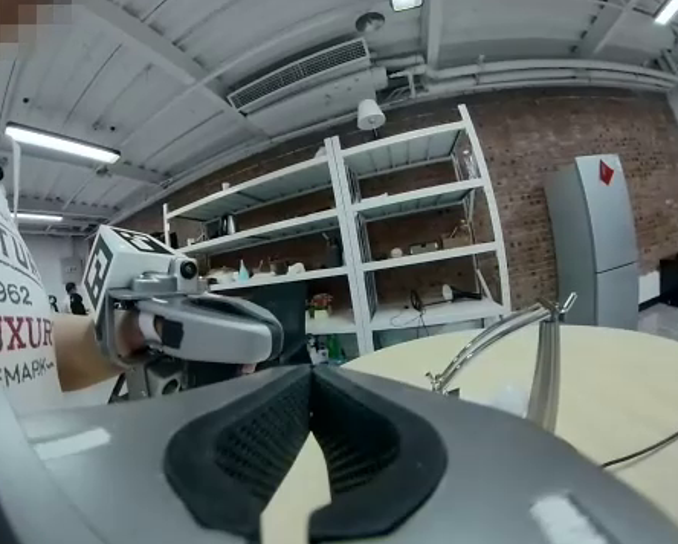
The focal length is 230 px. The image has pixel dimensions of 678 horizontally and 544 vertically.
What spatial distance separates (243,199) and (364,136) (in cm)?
136.2

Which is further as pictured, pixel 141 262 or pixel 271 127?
pixel 271 127

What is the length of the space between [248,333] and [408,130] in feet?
7.992

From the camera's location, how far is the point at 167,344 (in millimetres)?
117

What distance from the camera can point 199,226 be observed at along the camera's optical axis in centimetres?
264.5

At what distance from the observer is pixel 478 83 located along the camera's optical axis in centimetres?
154.4

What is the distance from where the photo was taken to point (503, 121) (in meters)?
1.725

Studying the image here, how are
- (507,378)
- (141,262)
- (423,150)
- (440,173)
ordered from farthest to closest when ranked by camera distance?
1. (440,173)
2. (423,150)
3. (507,378)
4. (141,262)

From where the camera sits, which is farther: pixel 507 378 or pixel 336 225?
pixel 336 225

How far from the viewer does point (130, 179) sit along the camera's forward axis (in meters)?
2.318

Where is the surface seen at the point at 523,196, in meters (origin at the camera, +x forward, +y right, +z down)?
(1.768, 1.701, -0.652)

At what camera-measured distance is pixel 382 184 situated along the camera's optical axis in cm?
206.2

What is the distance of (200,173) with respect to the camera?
252.0cm

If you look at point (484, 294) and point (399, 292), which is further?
point (399, 292)

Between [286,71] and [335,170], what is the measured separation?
0.950 metres

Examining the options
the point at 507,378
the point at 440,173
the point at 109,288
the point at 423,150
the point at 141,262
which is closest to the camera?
the point at 109,288

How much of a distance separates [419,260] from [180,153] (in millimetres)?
3185

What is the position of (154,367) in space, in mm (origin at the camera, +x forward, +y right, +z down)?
(144, -144, 80)

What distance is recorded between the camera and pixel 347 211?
154.2 cm

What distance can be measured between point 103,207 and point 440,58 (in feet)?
19.611

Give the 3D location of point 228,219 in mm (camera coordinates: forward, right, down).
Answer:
(1886, -995, -470)

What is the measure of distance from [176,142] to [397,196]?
273.6 cm

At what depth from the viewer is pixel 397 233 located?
2072 millimetres
